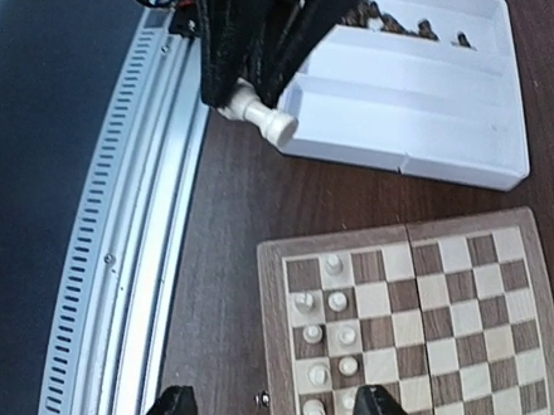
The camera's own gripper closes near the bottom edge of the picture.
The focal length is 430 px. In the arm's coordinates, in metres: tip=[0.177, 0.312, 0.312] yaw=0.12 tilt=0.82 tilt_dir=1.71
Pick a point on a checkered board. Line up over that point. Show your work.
Checkered board: pixel (451, 312)
Going straight down, the gripper lands at: (284, 370)
Offset right in the picture ≈ 0.154 m
Offset up in the picture ≈ 0.041 m
Picture right, in the arm's axes = (cos(yaw), sin(yaw)) = (cos(0.12), sin(0.12)) = (0.993, 0.120)
Picture up, in the arm's axes = (-sin(yaw), cos(yaw)) = (-0.120, 0.993)
Move = offset right × picture right + offset up × picture up = 0.154 × (0.993, 0.120) + 0.041 × (-0.120, 0.993) = (0.148, 0.059) m
Goal = tip + move = (0.177, 0.312) + (0.148, 0.059) = (0.325, 0.371) m
Length of the move = √(0.148² + 0.059²) = 0.159 m
Lined up before moving (within 0.02 m)? 0.159 ≥ 0.02, so no
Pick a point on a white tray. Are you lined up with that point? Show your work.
White tray: pixel (383, 101)
Going straight down, the gripper lands at: (284, 370)
Offset right in the picture ≈ 0.121 m
Offset up in the picture ≈ 0.282 m
Picture right, in the arm's axes = (cos(yaw), sin(yaw)) = (cos(0.12), sin(0.12)) = (0.993, 0.120)
Picture up, in the arm's axes = (-sin(yaw), cos(yaw)) = (-0.120, 0.993)
Move = offset right × picture right + offset up × picture up = 0.121 × (0.993, 0.120) + 0.282 × (-0.120, 0.993) = (0.086, 0.295) m
Goal = tip + move = (0.177, 0.312) + (0.086, 0.295) = (0.263, 0.607) m
Length of the move = √(0.086² + 0.295²) = 0.307 m
Lined up (within 0.02 m)? 0.307 ≥ 0.02, so no
